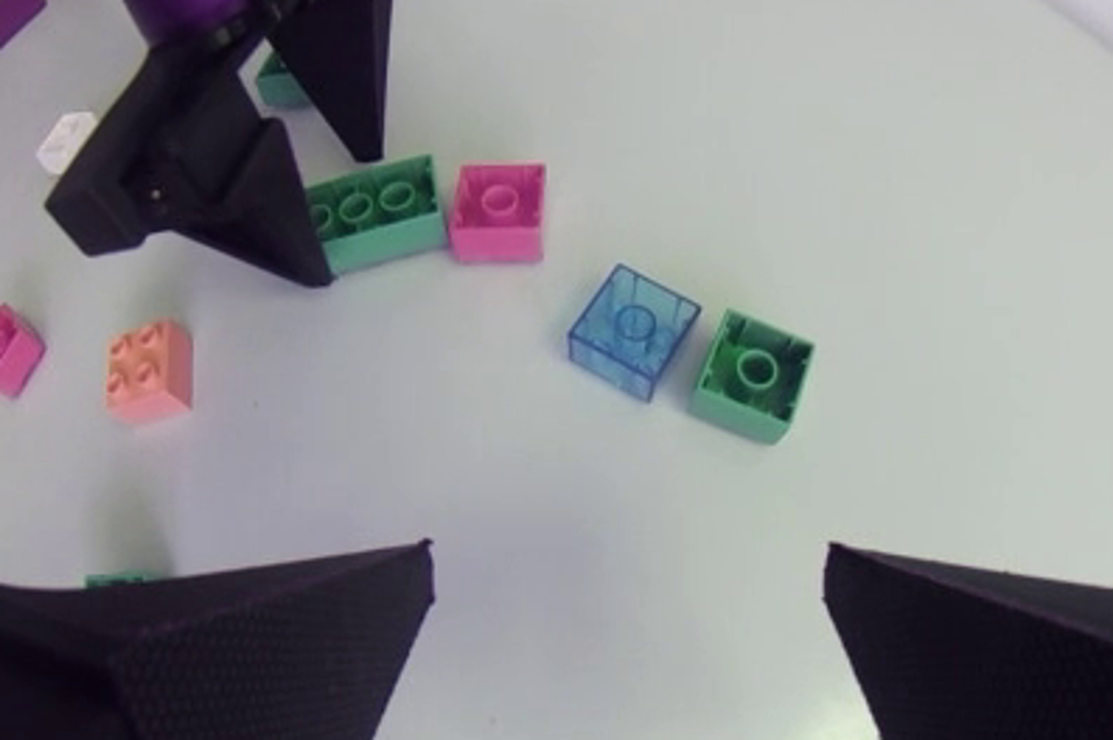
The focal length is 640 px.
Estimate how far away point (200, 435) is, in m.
0.194
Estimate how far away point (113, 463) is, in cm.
18.5
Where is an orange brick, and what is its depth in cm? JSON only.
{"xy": [147, 354], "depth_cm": 18.4}
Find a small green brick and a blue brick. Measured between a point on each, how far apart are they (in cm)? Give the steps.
Small green brick: at (758, 360), depth ~ 19.9 cm
Blue brick: at (626, 334), depth ~ 19.9 cm
Gap in the image plane ~ 4.2 cm
Depth gap = 19.9 - 19.9 = 0.0 cm
Straight-line distance = sqrt(gap in the image plane**2 + depth gap**2) = sqrt(4.2**2 + 0.0**2) = 4.2 cm
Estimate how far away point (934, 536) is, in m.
0.201
